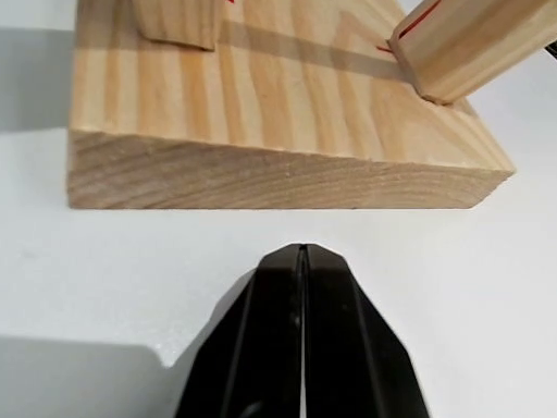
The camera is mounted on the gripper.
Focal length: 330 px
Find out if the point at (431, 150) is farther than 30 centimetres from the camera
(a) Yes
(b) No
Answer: b
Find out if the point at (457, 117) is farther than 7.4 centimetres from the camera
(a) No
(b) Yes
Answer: b
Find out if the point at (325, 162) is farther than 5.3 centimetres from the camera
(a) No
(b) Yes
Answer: b
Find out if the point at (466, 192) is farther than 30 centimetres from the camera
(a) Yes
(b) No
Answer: b
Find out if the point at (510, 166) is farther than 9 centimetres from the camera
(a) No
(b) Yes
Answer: b
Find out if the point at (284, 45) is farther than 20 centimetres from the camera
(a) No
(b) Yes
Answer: a
